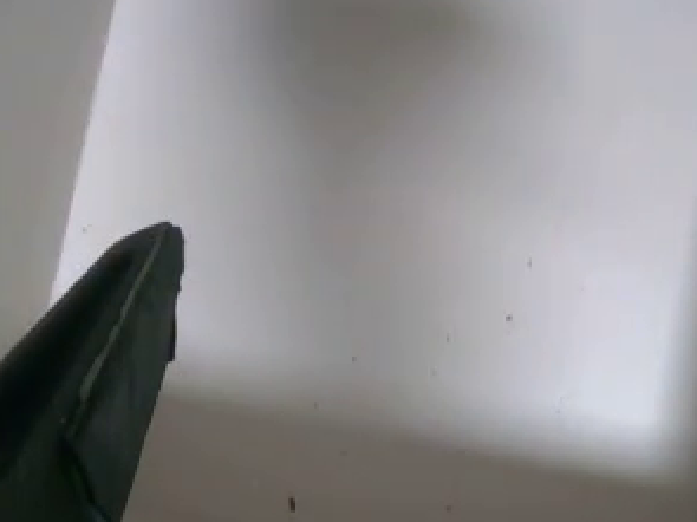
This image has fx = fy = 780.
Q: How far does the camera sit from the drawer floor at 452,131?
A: around 36.0 cm
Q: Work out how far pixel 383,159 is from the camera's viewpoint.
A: around 36.3 cm
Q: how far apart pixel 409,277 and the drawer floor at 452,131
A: around 7.2 cm
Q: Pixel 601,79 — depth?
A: around 35.1 cm
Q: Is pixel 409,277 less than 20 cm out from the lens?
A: no
